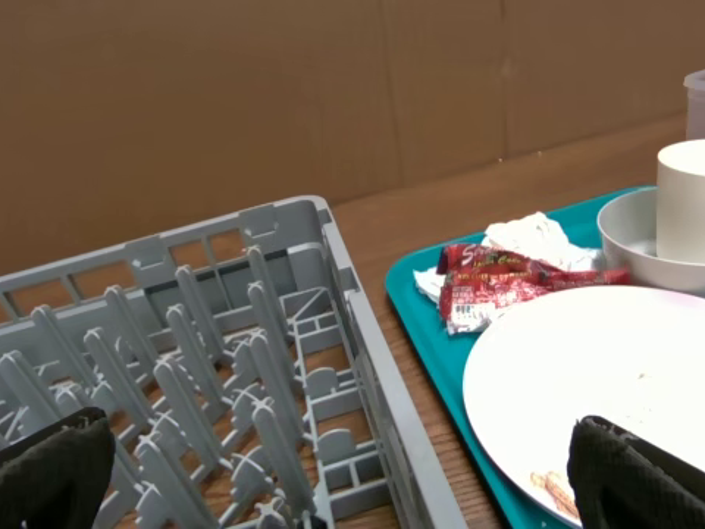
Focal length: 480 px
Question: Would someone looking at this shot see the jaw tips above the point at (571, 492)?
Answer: Yes

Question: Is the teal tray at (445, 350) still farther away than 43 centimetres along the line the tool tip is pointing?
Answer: No

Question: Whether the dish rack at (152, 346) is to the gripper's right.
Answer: No

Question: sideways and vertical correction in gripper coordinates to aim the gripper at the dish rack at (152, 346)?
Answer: Left: 16.0 centimetres, down: 16.3 centimetres

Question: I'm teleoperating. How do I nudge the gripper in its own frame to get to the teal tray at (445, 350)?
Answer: Right: 7.4 centimetres, down: 13.3 centimetres, forward: 21.1 centimetres

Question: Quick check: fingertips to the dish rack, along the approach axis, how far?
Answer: About 25.6 centimetres

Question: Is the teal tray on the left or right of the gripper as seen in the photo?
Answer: Right

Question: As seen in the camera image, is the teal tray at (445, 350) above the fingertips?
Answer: Yes

